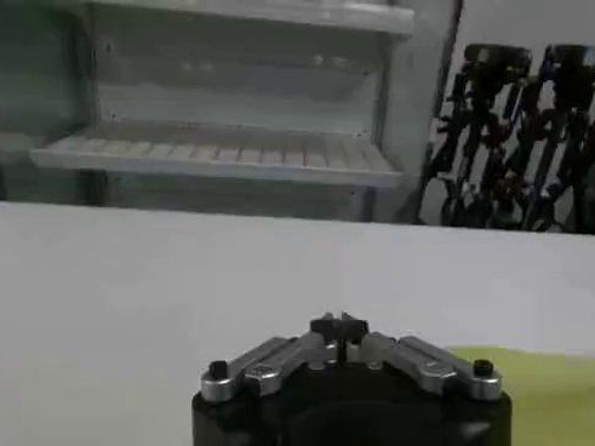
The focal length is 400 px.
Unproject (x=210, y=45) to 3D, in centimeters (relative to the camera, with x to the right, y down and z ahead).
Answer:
(-26.2, -53.6, 122.2)

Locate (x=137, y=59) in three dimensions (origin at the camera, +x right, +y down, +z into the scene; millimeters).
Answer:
(-482, -492, 1228)

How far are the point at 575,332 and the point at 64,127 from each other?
1247 millimetres

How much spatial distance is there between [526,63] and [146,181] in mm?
1156

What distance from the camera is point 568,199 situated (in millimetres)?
1376

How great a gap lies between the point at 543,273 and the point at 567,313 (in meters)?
0.083

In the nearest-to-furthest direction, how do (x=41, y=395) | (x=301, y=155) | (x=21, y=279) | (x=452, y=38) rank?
(x=41, y=395) → (x=21, y=279) → (x=452, y=38) → (x=301, y=155)

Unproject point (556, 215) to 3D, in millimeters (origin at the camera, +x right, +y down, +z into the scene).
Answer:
(957, -29, 1429)

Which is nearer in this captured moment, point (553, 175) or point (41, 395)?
point (41, 395)

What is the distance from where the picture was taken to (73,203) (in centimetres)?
121.3

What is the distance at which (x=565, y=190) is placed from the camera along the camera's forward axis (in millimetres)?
1363

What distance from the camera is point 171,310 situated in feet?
1.193

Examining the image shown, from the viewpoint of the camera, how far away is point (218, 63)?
124.2 centimetres

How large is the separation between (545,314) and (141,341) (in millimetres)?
389

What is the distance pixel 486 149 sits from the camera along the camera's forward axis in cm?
107.4

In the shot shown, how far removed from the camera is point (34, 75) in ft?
3.260

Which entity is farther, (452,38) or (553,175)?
(553,175)

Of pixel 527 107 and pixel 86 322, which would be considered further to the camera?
pixel 527 107

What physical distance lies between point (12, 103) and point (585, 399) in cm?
113.1

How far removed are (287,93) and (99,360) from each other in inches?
43.81

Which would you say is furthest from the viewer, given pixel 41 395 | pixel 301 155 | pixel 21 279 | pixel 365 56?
pixel 365 56

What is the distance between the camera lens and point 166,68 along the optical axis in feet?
4.069

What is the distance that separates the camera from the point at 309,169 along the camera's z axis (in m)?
0.986
